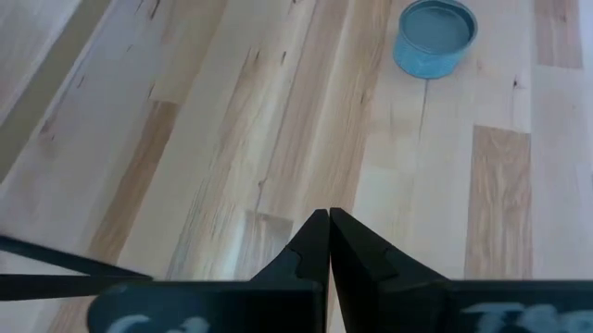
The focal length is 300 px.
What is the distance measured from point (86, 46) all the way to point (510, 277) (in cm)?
45.1

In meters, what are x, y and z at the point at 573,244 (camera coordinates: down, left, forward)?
(0.056, -0.203, 0.220)

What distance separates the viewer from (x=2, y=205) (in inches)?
10.46

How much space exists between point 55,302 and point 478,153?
36.2 centimetres

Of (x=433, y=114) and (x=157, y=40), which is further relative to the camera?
(x=157, y=40)

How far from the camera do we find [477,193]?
0.780 feet

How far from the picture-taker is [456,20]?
26.4cm

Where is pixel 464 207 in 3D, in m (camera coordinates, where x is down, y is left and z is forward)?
(0.030, -0.130, 0.235)

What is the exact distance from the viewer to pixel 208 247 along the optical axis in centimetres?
24.0

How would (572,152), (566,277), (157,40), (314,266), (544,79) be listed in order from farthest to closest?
1. (157,40)
2. (544,79)
3. (572,152)
4. (566,277)
5. (314,266)

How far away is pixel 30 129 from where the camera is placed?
124 mm

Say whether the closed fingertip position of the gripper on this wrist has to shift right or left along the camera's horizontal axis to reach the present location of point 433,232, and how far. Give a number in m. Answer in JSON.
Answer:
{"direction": "right", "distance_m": 0.093}

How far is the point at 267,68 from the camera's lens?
294mm

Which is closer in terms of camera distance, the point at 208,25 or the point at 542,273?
the point at 542,273

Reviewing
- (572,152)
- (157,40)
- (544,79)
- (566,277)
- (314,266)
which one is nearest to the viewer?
(314,266)

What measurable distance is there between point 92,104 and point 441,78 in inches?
13.34

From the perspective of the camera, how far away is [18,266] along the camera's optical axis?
0.805 ft

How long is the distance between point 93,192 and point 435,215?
292 millimetres

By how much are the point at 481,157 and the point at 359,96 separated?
11.5 centimetres

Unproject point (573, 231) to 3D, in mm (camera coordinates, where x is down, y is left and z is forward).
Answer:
(47, -206, 223)

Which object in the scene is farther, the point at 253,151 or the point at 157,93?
the point at 157,93

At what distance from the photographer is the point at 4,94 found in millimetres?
119

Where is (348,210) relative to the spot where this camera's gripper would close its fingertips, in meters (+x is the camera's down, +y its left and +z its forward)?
(0.014, -0.030, 0.132)

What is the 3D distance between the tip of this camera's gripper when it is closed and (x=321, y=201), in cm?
13.6

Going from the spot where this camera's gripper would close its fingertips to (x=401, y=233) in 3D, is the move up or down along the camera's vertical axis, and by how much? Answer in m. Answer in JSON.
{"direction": "down", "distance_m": 0.030}

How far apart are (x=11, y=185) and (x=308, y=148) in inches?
10.75

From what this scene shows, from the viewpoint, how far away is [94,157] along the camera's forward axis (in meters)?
0.275
